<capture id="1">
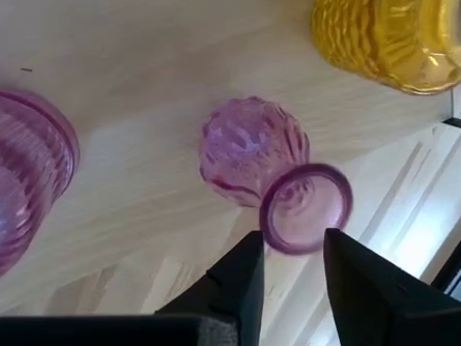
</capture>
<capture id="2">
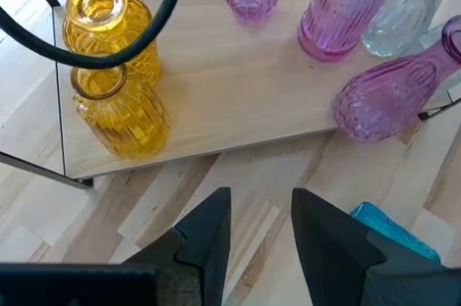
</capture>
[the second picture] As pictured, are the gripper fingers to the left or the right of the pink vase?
left

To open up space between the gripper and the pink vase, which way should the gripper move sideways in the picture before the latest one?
right

